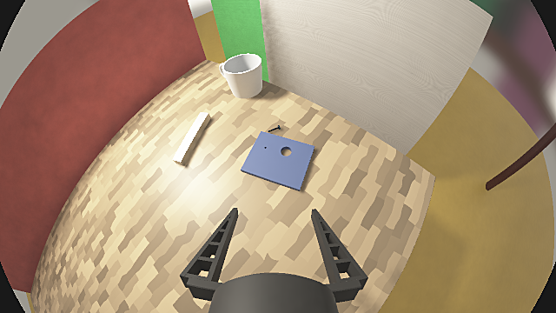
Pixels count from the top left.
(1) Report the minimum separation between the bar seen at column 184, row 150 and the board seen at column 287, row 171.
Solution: approx. 13.1 cm
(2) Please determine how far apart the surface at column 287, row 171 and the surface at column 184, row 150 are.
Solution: approx. 22.2 cm
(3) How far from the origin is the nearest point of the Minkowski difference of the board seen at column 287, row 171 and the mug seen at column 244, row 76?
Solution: approx. 12.2 cm
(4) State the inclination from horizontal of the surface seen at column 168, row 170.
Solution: approx. 0 deg
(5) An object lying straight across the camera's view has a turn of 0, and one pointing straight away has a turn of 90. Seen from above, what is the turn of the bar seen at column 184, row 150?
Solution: approx. 75 deg
